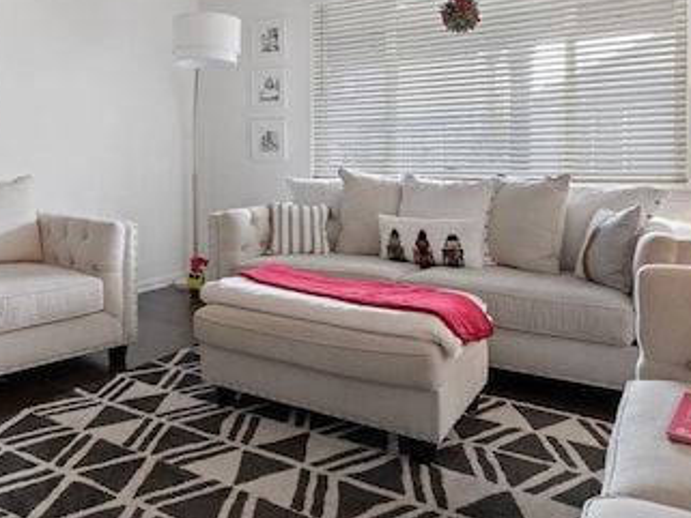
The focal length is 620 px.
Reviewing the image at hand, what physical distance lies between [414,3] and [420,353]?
9.37 feet

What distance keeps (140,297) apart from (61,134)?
51.3 inches

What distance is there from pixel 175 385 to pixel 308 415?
0.64m

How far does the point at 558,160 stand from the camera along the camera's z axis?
391 centimetres

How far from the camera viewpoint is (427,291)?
2572mm

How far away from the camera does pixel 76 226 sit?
119 inches

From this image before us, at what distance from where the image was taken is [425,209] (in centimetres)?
358

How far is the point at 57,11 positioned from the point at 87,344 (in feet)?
7.44

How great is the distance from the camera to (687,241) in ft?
8.88

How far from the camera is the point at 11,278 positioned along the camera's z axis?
2.65 meters

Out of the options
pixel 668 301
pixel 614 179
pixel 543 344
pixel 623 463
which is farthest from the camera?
pixel 614 179

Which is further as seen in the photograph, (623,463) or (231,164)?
(231,164)

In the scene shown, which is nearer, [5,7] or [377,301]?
[377,301]

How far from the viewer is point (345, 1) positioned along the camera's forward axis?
4303 mm

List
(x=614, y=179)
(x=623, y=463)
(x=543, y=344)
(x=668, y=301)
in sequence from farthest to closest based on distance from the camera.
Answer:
1. (x=614, y=179)
2. (x=543, y=344)
3. (x=668, y=301)
4. (x=623, y=463)

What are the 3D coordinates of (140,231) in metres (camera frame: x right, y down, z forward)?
(-1.56, -0.21, 4.50)

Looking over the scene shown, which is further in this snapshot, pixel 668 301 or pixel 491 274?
pixel 491 274

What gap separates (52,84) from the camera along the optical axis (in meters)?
3.67

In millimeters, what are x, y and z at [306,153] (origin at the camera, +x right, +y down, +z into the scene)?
(-305, -799, 4590)

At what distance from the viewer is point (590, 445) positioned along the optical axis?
248 cm

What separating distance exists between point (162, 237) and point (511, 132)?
2.64m

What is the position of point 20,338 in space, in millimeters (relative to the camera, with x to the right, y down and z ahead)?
(-1422, 352, 2563)

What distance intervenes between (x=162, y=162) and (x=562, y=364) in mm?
3164
